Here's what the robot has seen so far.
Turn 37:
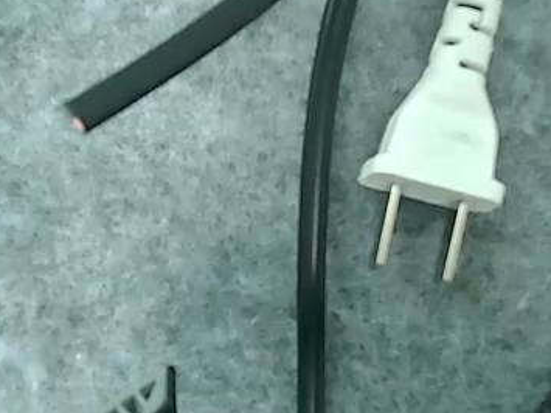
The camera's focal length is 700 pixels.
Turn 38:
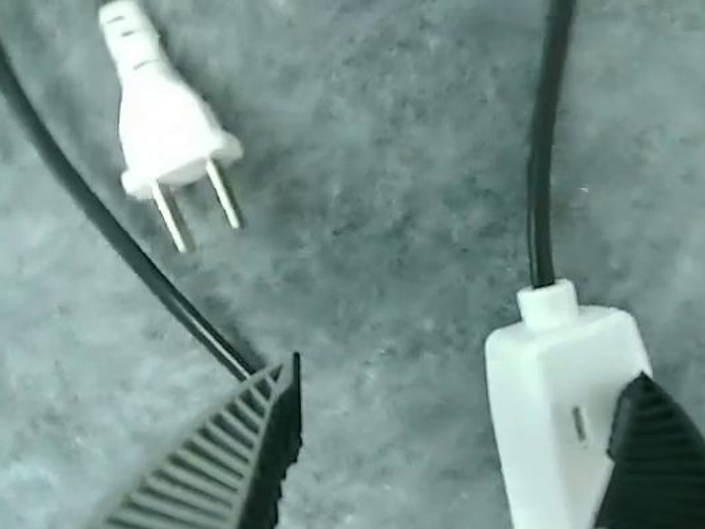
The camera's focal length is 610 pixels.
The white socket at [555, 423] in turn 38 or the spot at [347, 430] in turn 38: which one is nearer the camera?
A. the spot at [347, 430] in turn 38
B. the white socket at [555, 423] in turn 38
B
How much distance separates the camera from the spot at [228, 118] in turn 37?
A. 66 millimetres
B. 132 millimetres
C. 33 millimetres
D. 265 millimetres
B
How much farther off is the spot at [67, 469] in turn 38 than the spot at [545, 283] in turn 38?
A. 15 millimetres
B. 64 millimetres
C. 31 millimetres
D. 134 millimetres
C
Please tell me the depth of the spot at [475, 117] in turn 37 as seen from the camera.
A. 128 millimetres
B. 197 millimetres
A
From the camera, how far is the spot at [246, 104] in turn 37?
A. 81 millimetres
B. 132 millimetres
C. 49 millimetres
B
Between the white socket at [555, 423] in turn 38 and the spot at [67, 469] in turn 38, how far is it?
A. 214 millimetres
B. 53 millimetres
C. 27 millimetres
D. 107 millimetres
D
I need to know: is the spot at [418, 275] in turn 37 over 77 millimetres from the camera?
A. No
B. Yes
B
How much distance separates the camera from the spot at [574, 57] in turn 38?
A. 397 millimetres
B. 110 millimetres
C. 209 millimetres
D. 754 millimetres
B
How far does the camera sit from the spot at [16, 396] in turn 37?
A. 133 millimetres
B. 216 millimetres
A
